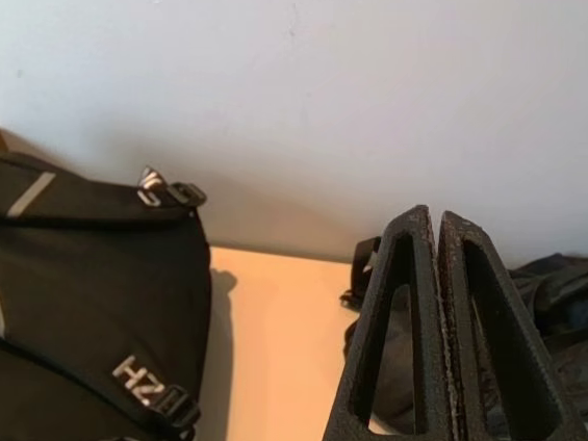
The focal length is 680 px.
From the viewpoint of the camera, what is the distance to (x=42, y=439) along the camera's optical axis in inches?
19.76

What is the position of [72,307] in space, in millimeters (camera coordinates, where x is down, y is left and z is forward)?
(69, 170, 549)

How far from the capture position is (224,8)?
652mm

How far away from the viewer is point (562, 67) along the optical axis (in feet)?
1.973

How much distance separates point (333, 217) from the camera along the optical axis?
0.802m

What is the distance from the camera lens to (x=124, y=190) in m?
0.684

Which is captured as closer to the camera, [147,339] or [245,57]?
[147,339]

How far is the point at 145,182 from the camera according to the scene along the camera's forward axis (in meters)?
0.724

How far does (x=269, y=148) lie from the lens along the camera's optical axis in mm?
753

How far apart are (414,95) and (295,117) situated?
0.129 m

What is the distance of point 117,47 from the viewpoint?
71.2 centimetres

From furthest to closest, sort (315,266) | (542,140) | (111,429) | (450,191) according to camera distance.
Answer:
(315,266) → (450,191) → (542,140) → (111,429)

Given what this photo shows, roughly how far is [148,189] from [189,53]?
141 millimetres

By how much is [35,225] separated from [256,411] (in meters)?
0.280

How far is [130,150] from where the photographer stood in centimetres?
80.5

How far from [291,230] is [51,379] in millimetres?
377

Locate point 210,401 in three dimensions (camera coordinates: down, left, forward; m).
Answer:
(0.190, 0.085, 0.711)

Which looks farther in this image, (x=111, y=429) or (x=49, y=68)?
(x=49, y=68)

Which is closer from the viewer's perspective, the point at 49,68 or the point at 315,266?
the point at 49,68

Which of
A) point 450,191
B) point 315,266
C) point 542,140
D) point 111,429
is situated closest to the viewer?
point 111,429

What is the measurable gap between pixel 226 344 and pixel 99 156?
267 millimetres

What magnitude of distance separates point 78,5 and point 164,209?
0.689 ft

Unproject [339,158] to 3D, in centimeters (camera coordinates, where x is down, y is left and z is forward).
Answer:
(-6.6, -5.2, 74.0)
